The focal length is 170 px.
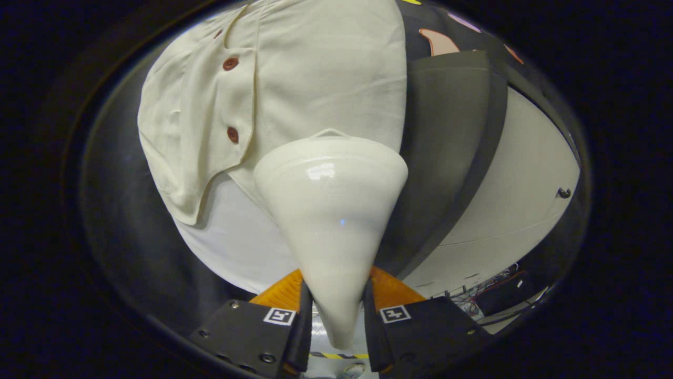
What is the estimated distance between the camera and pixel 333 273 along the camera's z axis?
0.307 ft

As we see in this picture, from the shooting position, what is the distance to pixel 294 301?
78mm

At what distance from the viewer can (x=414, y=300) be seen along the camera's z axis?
73 mm

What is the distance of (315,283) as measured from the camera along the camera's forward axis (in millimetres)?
95

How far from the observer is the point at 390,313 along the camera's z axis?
2.26 inches

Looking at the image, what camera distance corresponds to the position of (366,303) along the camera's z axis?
0.250 ft

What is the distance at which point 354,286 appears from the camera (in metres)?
0.094

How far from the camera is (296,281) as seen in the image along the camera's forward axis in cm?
10.4
